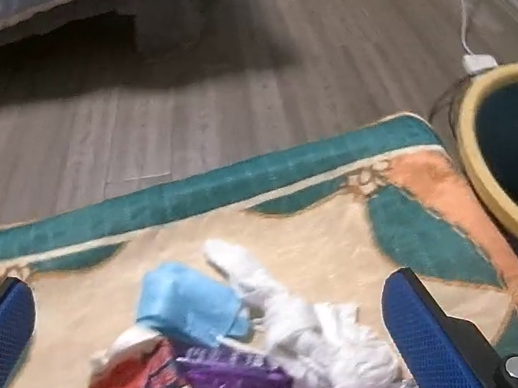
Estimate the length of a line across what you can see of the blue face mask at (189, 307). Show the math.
Physical size ≈ 8.6 cm
Endpoints: (142, 284), (247, 335)
Apparent size = √((247 - 142)² + (335 - 284)²) = 117 px
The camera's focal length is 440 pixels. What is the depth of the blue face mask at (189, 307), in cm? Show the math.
Distance from the camera = focal length · physical size / apparent size = 440 · 8.6 / 117 = 32.3 cm
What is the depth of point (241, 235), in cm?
35.7
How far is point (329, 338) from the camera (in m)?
0.265
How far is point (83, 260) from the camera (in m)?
0.360
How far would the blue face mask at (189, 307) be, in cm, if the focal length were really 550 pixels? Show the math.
Distance from the camera = focal length · physical size / apparent size = 550 · 8.6 / 117 = 40.4 cm
